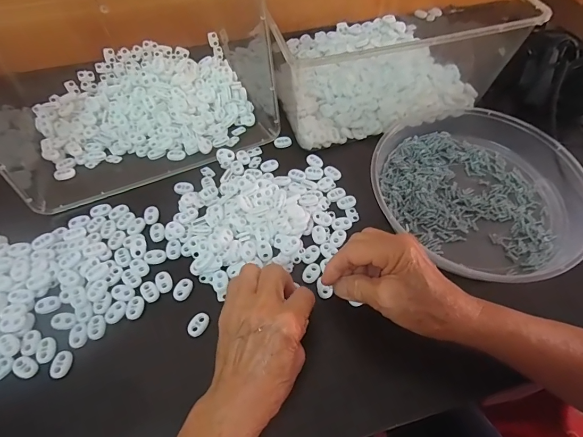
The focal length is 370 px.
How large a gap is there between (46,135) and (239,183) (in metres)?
0.258

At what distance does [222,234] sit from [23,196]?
0.217 metres

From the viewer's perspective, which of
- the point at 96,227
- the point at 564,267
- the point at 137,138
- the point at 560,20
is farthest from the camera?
the point at 560,20

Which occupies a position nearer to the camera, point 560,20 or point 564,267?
point 564,267

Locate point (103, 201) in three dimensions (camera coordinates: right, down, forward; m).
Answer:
(-0.216, -0.019, 0.432)

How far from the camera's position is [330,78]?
52.3 cm

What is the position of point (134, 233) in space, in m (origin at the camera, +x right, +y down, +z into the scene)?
(-0.171, 0.016, 0.407)

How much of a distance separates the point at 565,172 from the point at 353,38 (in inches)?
14.15

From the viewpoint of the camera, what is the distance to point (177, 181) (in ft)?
1.460

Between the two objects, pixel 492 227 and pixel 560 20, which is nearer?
pixel 492 227

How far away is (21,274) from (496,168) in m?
0.541

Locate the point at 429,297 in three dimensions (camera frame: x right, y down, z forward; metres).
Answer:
(0.102, 0.058, 0.273)

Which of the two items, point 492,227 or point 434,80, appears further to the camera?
point 434,80

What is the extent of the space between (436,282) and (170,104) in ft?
1.279

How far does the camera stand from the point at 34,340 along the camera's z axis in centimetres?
34.2

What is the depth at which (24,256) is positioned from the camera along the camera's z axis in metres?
0.382

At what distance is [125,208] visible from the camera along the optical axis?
42.6 centimetres

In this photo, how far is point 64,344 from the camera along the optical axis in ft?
1.121

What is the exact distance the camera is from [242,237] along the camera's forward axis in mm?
391

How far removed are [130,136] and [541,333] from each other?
18.82 inches

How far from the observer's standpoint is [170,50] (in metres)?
0.503

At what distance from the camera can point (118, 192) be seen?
43.8 cm

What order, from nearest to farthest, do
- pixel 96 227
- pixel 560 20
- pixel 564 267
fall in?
pixel 564 267 → pixel 96 227 → pixel 560 20
